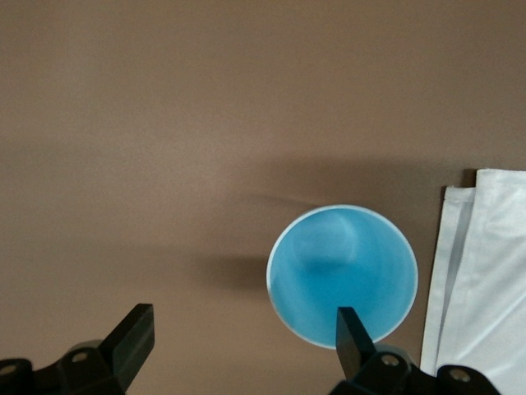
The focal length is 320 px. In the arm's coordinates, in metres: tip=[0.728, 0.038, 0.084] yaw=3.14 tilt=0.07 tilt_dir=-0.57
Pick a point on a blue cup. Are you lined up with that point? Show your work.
Blue cup: at (342, 255)
Spot straight below the gripper: (258, 274)
Error right in the image ≈ 0.064 m
Error up in the image ≈ 0.015 m
Image right, in the arm's axes = (cos(yaw), sin(yaw)) = (cos(3.14), sin(3.14)) = (-1.000, 0.002)
Image up, in the arm's axes = (-sin(yaw), cos(yaw)) = (-0.002, -1.000)
Move = error right × image right + error up × image up = 0.064 × (-1.000, 0.002) + 0.015 × (-0.002, -1.000) = (-0.064, -0.015) m
Goal = tip + move = (0.728, 0.038) + (-0.064, -0.015) = (0.664, 0.023) m
Length of the move = √((-0.064)² + (-0.015)²) = 0.066 m
Lined up (within 0.02 m)? 0.066 ≥ 0.02, so no
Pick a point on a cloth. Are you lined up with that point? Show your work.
Cloth: at (475, 318)
Spot straight below the gripper: (258, 274)
Error right in the image ≈ 0.165 m
Error up in the image ≈ -0.036 m
Image right, in the arm's axes = (cos(yaw), sin(yaw)) = (cos(3.14), sin(3.14)) = (-1.000, 0.002)
Image up, in the arm's axes = (-sin(yaw), cos(yaw)) = (-0.002, -1.000)
Move = error right × image right + error up × image up = 0.165 × (-1.000, 0.002) + (-0.036) × (-0.002, -1.000) = (-0.165, 0.036) m
Goal = tip + move = (0.728, 0.038) + (-0.165, 0.036) = (0.563, 0.074) m
Length of the move = √((-0.165)² + 0.036²) = 0.169 m
Lined up (within 0.02 m)? 0.169 ≥ 0.02, so no
